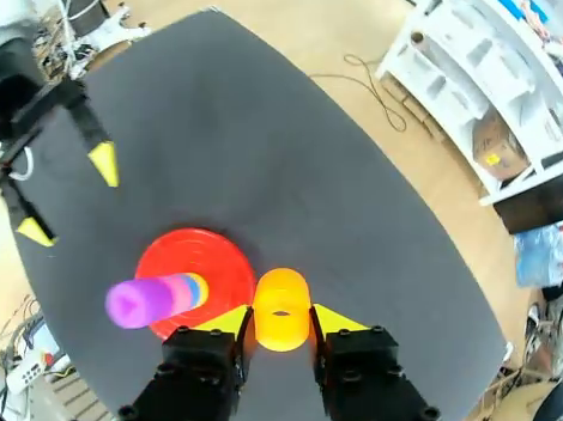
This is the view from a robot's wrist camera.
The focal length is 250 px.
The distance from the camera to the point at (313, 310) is 108 mm.
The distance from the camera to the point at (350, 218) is 379 mm.
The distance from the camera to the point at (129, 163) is 359 mm.
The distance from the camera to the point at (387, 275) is 364 mm.
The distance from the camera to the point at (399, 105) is 1326 mm.
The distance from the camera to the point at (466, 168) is 1292 mm.
